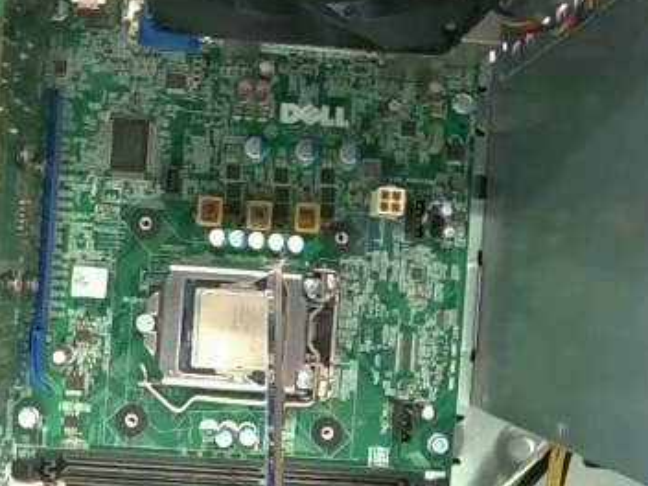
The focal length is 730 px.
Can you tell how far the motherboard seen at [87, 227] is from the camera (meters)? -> Its depth is about 0.270 m.
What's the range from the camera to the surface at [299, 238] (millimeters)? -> Roughly 274 mm.
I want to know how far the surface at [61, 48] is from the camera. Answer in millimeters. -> About 273 mm from the camera.
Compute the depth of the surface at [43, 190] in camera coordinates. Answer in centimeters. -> It's roughly 25.3 cm from the lens.
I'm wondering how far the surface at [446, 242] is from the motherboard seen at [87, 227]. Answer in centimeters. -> It comes to 13.8 cm.
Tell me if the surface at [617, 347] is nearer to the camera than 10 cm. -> nope
